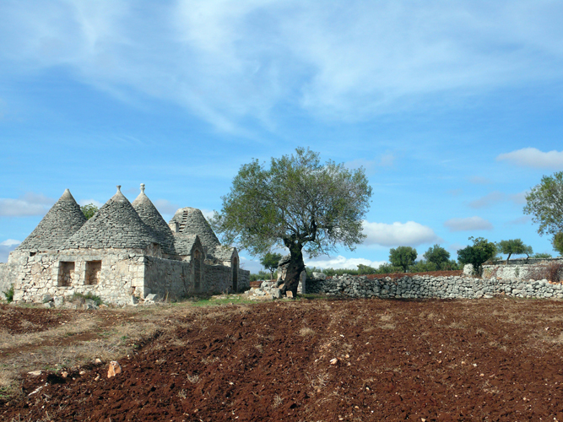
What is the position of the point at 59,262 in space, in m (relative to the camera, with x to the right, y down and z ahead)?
(-9.43, 2.18, 18.80)

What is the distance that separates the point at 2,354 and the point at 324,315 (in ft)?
29.5

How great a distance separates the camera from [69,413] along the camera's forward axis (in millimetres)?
6709

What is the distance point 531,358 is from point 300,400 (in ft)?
16.6

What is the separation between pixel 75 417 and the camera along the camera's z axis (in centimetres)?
663

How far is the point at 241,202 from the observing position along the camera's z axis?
20.9 meters

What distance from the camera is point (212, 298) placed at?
69.2 ft

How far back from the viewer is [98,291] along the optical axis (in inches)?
704

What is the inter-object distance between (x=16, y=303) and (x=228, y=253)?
12556 mm

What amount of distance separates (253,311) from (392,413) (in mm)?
9136

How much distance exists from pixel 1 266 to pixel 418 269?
154ft

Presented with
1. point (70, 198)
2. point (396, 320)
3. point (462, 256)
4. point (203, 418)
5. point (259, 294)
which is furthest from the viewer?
point (462, 256)

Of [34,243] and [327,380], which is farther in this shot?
[34,243]

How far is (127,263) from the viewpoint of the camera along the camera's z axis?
17678mm

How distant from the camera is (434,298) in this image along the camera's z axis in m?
24.3

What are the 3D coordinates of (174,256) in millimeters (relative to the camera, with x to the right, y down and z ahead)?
(-5621, 2421, 23022)

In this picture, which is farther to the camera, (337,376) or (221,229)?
(221,229)

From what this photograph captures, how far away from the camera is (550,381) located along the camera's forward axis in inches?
295

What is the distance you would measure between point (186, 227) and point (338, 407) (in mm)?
22601

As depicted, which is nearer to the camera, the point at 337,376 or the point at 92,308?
the point at 337,376

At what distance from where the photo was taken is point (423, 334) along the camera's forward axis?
11.1 m

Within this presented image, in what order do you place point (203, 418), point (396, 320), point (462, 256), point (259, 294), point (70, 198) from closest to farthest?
point (203, 418) → point (396, 320) → point (259, 294) → point (70, 198) → point (462, 256)

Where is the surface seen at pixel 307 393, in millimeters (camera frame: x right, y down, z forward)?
(457, 3180, 7547)
